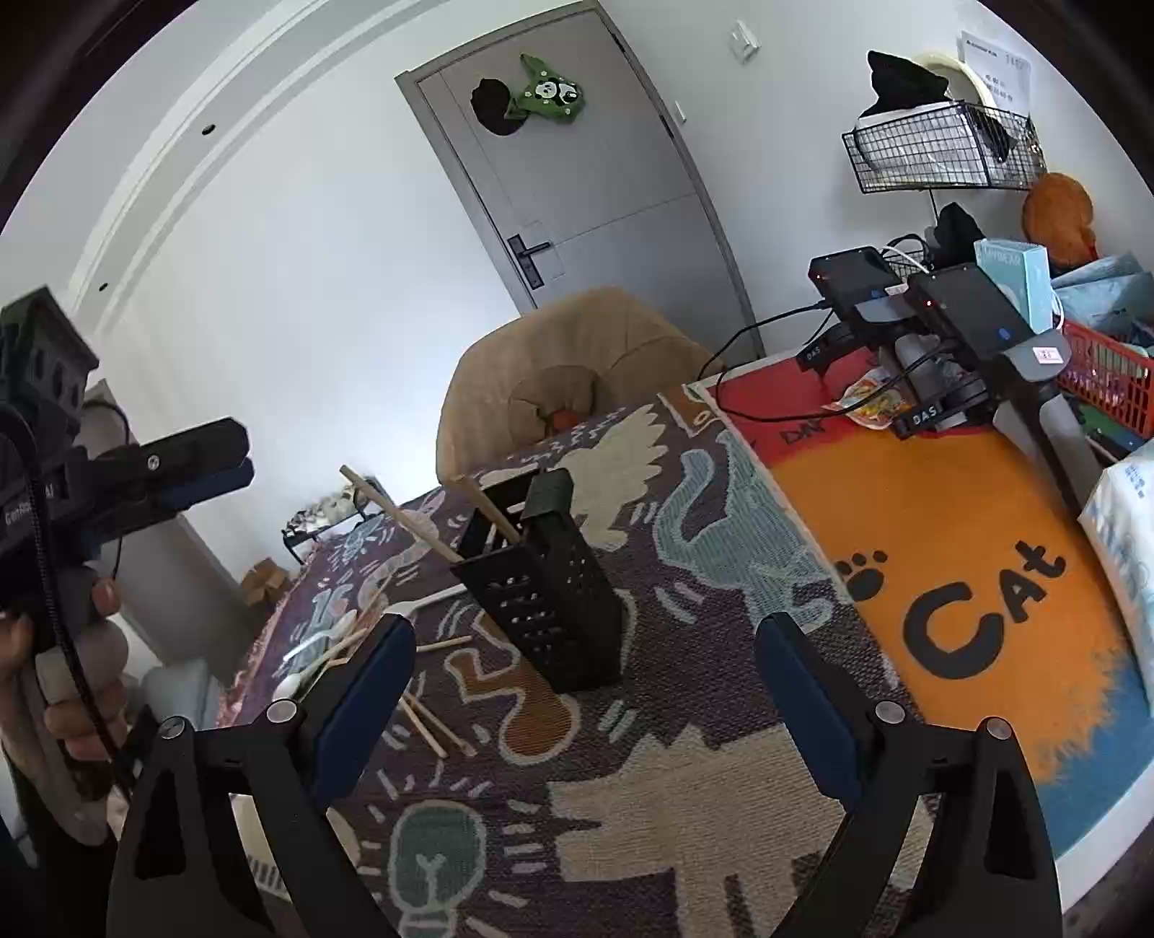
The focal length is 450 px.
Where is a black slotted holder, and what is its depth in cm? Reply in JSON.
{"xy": [547, 591], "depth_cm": 21.9}
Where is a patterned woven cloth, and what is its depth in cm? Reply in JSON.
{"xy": [658, 802], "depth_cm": 18.2}
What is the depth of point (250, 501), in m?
2.10
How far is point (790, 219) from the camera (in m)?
0.92
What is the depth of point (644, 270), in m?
1.59
